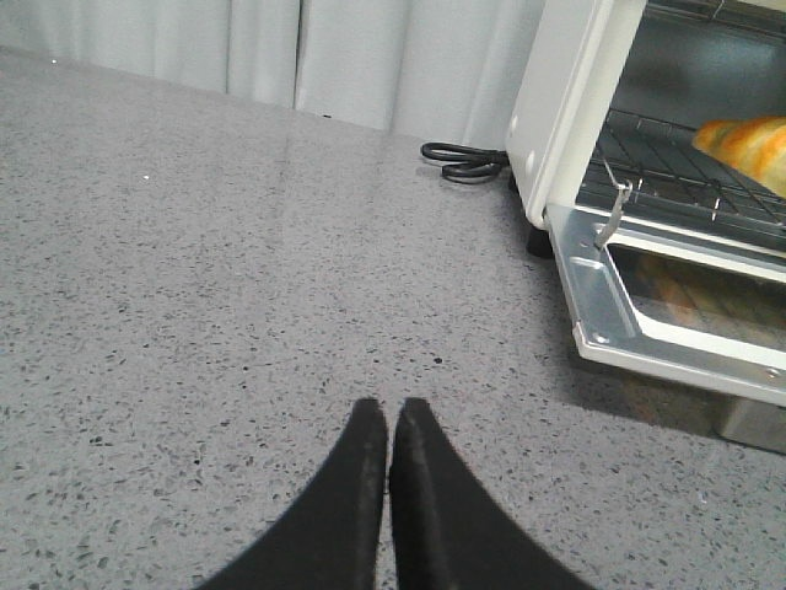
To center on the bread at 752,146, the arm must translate right.
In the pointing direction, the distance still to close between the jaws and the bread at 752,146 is 29 centimeters.
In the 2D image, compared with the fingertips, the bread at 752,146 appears higher.
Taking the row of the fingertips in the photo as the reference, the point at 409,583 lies below it.
